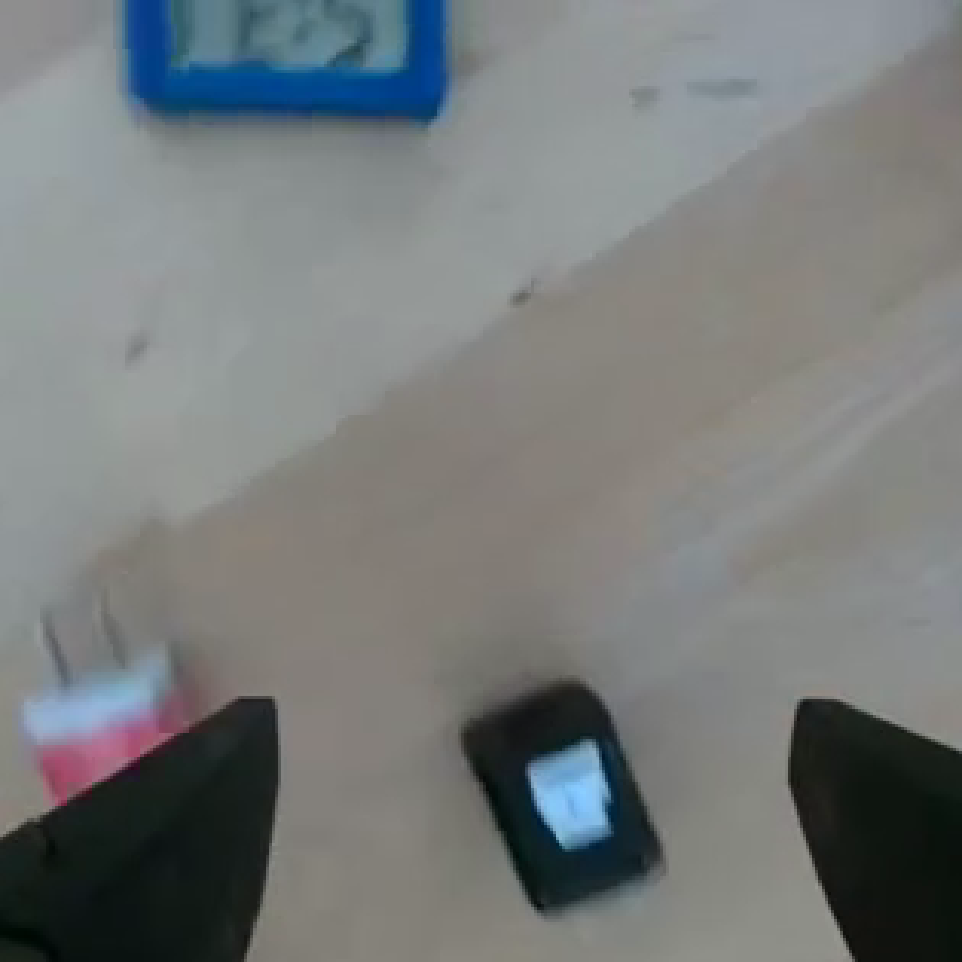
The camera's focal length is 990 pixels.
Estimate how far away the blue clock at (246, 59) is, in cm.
18.5
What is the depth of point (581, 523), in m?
0.225
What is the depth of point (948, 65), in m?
0.214
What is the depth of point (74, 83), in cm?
19.7
